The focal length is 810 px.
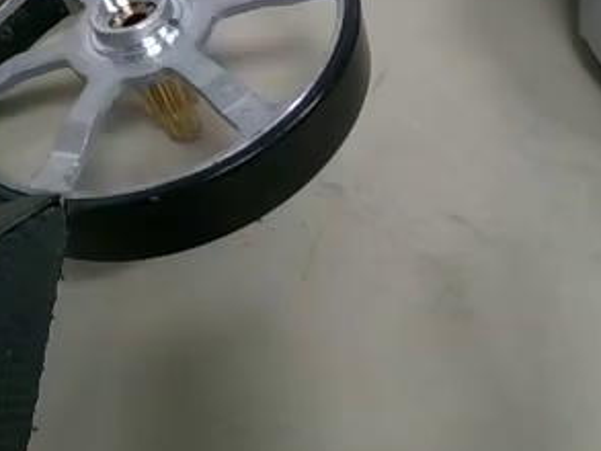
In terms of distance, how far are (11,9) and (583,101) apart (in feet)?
0.42

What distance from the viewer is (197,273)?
14.7 cm

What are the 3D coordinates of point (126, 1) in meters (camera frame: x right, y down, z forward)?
(-0.035, -0.045, 0.157)

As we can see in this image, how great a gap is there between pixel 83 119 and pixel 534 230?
3.44 inches

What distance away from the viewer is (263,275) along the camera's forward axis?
14.6cm

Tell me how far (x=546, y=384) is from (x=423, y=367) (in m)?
0.02

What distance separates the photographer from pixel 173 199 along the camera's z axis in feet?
0.43

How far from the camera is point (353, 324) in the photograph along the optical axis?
0.464 ft

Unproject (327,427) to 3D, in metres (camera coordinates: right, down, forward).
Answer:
(0.004, 0.032, 0.131)

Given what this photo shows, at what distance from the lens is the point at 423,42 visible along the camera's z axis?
0.611 ft

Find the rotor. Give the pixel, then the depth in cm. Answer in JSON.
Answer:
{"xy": [161, 76], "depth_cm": 15.1}

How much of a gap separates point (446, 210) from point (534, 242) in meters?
0.02

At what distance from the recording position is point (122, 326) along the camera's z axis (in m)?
0.14

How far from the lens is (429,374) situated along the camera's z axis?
136 millimetres

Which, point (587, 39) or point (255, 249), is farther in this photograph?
point (587, 39)

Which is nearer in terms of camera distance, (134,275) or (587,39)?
(134,275)

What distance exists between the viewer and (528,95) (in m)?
0.18
